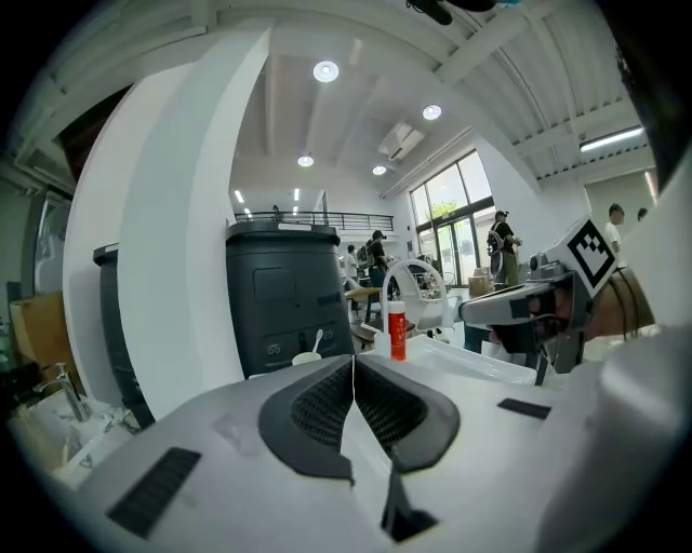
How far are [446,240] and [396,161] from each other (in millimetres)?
3627

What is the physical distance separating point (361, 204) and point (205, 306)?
259.40 inches

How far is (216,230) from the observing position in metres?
0.391

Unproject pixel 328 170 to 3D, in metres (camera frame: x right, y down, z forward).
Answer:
(-0.728, -3.915, 5.393)

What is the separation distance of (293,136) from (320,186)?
1.930 m

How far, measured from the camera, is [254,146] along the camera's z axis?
3681 mm

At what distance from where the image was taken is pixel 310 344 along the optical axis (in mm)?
640

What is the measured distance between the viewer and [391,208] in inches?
265.38

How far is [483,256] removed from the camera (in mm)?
4174

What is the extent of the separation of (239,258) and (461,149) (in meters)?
6.212

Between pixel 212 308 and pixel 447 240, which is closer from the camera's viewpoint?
pixel 212 308

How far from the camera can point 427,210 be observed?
574.2 cm

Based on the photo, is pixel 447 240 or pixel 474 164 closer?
pixel 474 164

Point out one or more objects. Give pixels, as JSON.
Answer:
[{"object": "cup", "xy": [306, 359]}]

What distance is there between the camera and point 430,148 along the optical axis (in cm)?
421.2

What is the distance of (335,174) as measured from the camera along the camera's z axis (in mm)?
5548

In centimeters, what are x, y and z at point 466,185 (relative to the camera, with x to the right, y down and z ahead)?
(380.8, -291.8, 416.5)

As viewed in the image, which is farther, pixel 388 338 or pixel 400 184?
pixel 400 184
